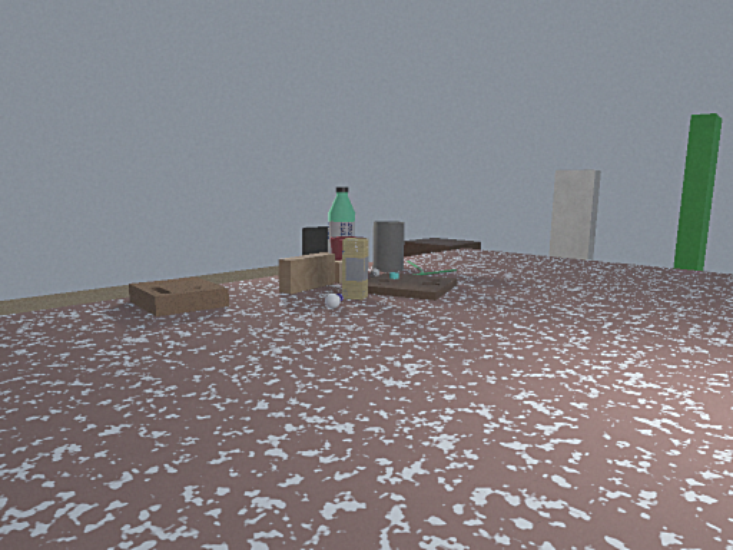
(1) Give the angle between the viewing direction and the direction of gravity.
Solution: around 81 deg
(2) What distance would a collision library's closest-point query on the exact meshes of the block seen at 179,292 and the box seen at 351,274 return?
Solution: around 190 millimetres
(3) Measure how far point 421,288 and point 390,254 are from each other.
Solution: around 276 millimetres
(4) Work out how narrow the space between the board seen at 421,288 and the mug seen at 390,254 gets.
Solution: around 96 millimetres
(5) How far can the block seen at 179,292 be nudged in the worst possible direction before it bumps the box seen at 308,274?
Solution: around 121 millimetres
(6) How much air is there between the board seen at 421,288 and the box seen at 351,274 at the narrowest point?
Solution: around 23 millimetres
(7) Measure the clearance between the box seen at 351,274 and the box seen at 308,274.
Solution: around 84 millimetres
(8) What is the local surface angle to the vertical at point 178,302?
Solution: around 1 deg
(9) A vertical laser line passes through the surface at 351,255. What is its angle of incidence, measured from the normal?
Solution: around 90 deg
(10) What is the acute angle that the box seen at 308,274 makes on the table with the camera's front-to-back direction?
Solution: around 33 deg
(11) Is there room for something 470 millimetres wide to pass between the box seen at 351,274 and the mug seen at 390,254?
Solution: no
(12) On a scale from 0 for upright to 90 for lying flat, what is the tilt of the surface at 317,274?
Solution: around 0 deg
